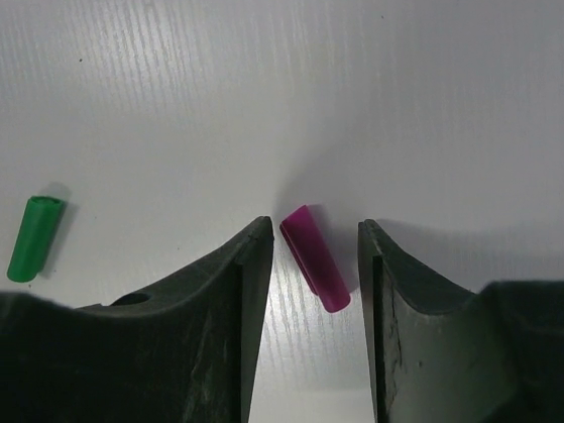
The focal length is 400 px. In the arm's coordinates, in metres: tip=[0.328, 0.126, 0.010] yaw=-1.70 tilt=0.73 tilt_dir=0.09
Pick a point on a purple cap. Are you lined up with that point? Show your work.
Purple cap: at (304, 238)
Going straight down, the gripper lands at: (322, 222)
Error right in the picture ≈ -0.006 m
Error up in the picture ≈ -0.006 m
Picture right, in the arm's axes = (cos(yaw), sin(yaw)) = (cos(-1.70), sin(-1.70)) = (-0.129, -0.992)
Picture up, in the arm's axes = (-sin(yaw), cos(yaw)) = (0.992, -0.129)
Move = error right * picture right + error up * picture up = -0.006 * (-0.129, -0.992) + (-0.006) * (0.992, -0.129) = (-0.005, 0.007) m
New position = tip + move = (0.328, 0.126) + (-0.005, 0.007) = (0.323, 0.133) m
Distance to move = sqrt((-0.005)^2 + 0.007^2) = 0.009 m
Lined up (within 0.02 m)? 0.009 < 0.02, so yes
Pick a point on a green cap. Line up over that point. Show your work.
Green cap: at (43, 210)
Going straight down, the gripper lands at: (322, 222)
Error right in the picture ≈ -0.118 m
Error up in the picture ≈ 0.000 m
Picture right, in the arm's axes = (cos(yaw), sin(yaw)) = (cos(-1.70), sin(-1.70)) = (-0.129, -0.992)
Picture up, in the arm's axes = (-sin(yaw), cos(yaw)) = (0.992, -0.129)
Move = error right * picture right + error up * picture up = -0.118 * (-0.129, -0.992) + 0.000 * (0.992, -0.129) = (0.015, 0.117) m
New position = tip + move = (0.328, 0.126) + (0.015, 0.117) = (0.343, 0.243) m
Distance to move = sqrt(0.015^2 + 0.117^2) = 0.118 m
Lined up before the move (within 0.02 m)? 0.118 >= 0.02, so no
